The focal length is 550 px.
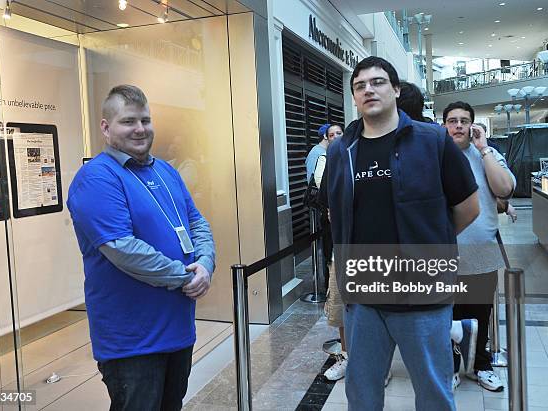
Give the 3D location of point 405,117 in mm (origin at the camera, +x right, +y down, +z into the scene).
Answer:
(490, -328, 2041)

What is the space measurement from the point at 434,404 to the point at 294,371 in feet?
6.25

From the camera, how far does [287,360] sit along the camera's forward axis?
4007 millimetres

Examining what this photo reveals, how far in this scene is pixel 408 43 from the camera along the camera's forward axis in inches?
799

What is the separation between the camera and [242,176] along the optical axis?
4850 mm

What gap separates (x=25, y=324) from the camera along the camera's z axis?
359 centimetres

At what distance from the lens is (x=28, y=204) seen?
3.43 meters

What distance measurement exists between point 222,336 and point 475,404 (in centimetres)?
216

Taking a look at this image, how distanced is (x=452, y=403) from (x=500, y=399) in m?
1.35

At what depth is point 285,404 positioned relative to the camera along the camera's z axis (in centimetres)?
326

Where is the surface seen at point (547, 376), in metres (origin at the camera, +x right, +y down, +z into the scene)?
(1.71, 1.07, 3.41)

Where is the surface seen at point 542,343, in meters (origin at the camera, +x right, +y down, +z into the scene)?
(1.98, 1.02, 4.02)

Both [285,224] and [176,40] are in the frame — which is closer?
[176,40]

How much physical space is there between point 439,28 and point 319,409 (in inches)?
913

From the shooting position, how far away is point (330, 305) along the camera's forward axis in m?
3.25

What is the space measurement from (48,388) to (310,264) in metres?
4.23

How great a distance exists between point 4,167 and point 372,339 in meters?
1.91

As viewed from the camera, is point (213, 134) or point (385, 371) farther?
point (213, 134)

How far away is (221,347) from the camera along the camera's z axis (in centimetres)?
439

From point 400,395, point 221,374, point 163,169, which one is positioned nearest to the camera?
point 163,169

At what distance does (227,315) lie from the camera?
4.88 meters

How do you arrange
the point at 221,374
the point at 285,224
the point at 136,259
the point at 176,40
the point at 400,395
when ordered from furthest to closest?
the point at 285,224
the point at 176,40
the point at 221,374
the point at 400,395
the point at 136,259

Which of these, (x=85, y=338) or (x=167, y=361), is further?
(x=85, y=338)
